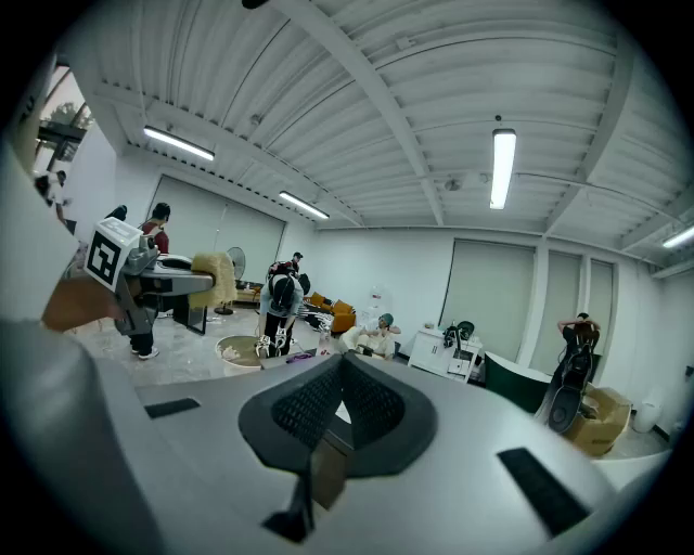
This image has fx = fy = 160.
* **the point at column 342, row 206 depth value:** 11.3 feet.
* **camera range to the point at column 479, row 324:** 8.0 feet.
* **lens-to-point at column 368, row 192 distance:** 9.2 feet.
